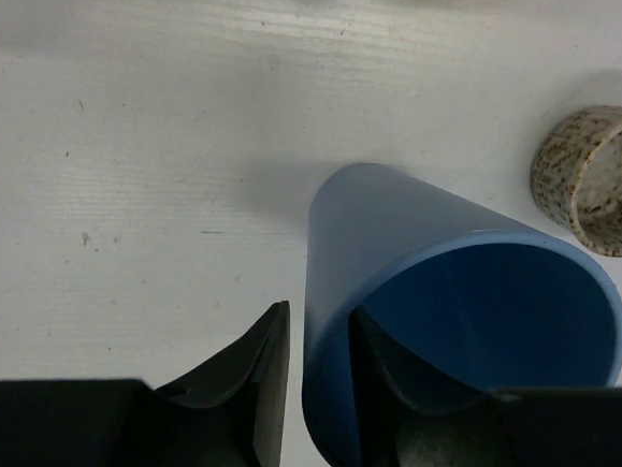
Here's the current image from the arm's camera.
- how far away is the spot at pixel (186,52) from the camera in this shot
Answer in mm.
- 187 millimeters.
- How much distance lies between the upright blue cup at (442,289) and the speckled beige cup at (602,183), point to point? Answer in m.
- Straight line: 0.115 meters.
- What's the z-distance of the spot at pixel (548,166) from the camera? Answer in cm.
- Depth: 21.0 centimeters.
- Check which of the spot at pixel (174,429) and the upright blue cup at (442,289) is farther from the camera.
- It would be the upright blue cup at (442,289).
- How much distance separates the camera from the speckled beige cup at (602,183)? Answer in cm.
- 22.4 centimeters or so.
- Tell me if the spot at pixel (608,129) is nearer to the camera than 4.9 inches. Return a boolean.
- false
